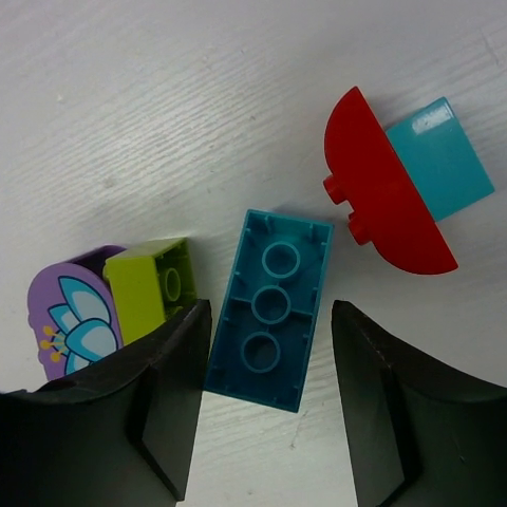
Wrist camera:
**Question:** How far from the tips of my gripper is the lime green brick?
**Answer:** 4.4 cm

